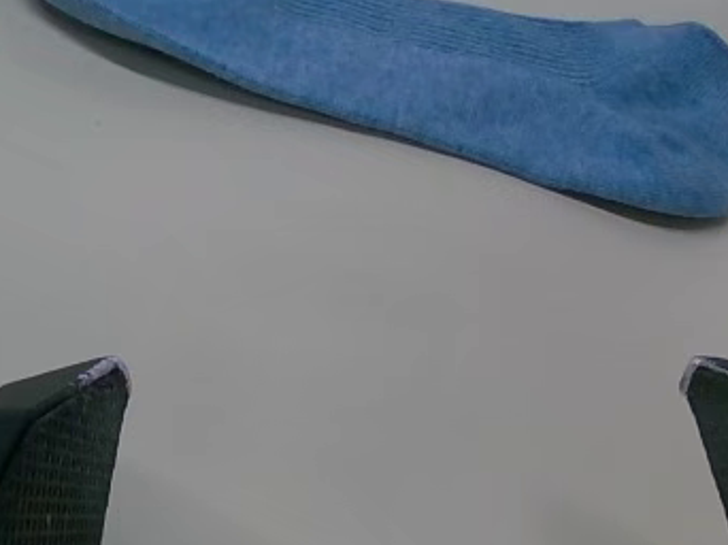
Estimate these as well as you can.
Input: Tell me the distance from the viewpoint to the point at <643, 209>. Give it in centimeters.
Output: 21.6 cm
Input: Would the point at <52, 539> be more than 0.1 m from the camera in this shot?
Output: no
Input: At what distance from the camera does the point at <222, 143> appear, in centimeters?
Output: 19.6 cm
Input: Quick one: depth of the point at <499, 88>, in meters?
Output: 0.231 m
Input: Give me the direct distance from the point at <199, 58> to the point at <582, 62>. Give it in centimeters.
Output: 11.9 cm
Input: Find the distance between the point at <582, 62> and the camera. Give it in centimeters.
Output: 25.6 cm
